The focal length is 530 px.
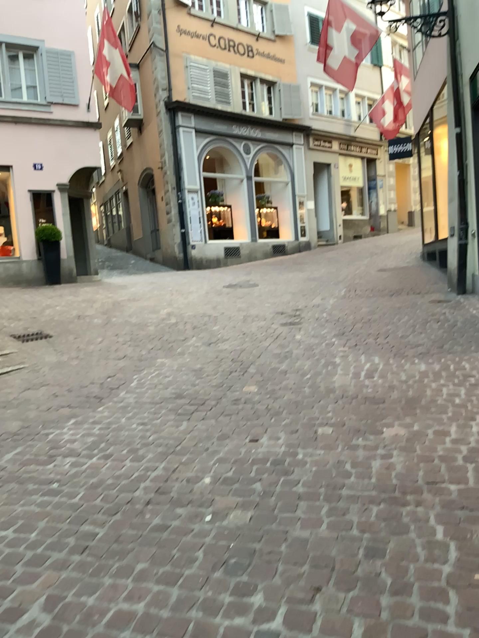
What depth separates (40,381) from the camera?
15.9 feet

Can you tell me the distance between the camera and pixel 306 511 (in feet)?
7.79

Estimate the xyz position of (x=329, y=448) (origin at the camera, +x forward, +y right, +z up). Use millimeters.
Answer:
(2992, 511, -769)

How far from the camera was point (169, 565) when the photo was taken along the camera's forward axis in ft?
6.88

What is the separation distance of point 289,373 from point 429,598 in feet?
9.29

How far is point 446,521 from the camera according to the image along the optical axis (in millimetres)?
2191

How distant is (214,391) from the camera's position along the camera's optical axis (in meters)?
4.27

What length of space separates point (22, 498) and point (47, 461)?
1.41ft

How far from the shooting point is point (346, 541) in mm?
2119

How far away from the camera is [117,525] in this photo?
2424 mm

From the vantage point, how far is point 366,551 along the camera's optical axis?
205 centimetres

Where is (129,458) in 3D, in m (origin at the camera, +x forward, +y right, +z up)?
(3.12, -0.64, -0.86)

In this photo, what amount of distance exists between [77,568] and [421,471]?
1644 mm

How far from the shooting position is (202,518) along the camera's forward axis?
241 cm

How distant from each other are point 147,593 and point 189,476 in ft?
2.95

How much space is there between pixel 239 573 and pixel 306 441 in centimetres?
121

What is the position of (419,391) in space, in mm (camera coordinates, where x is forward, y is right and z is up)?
(3820, 1297, -570)
